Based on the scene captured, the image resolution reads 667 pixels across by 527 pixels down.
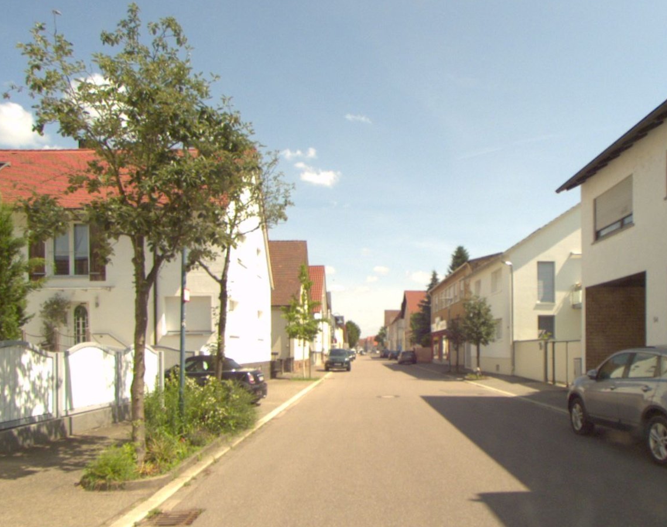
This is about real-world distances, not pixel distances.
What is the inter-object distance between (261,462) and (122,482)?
235 cm

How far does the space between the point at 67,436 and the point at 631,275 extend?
42.3ft

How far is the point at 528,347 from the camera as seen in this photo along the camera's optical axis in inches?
938

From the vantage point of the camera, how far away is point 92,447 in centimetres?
883

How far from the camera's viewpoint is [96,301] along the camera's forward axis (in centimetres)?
1875

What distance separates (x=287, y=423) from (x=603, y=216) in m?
10.5

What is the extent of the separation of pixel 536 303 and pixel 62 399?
76.6ft

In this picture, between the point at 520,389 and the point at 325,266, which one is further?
the point at 325,266

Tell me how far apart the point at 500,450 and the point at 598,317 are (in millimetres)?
9383

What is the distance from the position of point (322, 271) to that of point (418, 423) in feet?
138

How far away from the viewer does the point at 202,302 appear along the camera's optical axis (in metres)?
18.8

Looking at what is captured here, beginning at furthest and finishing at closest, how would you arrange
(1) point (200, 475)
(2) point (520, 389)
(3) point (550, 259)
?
(3) point (550, 259) → (2) point (520, 389) → (1) point (200, 475)

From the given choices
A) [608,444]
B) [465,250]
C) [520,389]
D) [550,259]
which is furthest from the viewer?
[465,250]

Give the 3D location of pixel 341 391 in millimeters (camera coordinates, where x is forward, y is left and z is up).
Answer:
(20358, -384, -5024)

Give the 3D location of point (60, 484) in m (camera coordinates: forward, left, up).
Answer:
(6.59, 3.39, -2.77)

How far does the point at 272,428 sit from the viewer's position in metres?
11.5

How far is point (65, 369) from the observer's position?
942 cm

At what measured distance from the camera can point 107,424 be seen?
409 inches

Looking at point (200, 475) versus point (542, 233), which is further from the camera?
point (542, 233)

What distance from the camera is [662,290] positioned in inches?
451

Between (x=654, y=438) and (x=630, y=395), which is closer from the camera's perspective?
(x=654, y=438)

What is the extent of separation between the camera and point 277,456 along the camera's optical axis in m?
8.26

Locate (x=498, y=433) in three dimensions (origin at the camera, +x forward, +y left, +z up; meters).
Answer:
(9.82, -3.27, -3.30)
